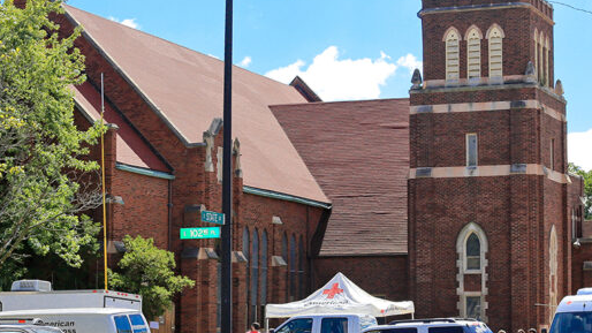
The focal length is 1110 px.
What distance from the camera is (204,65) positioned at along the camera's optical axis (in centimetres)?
5142

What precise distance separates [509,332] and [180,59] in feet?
60.4

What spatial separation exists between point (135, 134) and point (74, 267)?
261 inches

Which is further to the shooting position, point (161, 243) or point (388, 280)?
point (388, 280)

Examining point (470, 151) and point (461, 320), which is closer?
point (461, 320)

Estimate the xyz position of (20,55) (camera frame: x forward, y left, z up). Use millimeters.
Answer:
(27730, 6846, 2743)

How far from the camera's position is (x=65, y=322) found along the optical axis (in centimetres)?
2310

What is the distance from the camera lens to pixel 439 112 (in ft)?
147

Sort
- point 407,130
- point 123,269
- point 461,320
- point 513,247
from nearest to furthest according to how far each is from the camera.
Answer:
point 461,320
point 123,269
point 513,247
point 407,130

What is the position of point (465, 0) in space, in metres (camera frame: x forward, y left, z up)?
(45.16, -6.89, 6.72)

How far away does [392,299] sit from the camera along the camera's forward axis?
47834 millimetres

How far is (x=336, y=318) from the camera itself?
27442 mm

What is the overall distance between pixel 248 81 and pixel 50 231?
1072 inches

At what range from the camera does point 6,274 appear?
3334cm

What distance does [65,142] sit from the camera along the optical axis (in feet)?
96.5

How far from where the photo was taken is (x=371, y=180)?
2041 inches

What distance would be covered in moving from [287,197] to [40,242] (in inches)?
665

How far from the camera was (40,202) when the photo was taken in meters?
28.4

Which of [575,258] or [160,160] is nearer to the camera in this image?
[160,160]

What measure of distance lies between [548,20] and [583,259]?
10681mm

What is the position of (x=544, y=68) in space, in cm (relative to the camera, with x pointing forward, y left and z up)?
(4677, -1044, 412)

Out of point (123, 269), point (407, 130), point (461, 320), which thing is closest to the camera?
point (461, 320)

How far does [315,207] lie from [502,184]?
9.52m
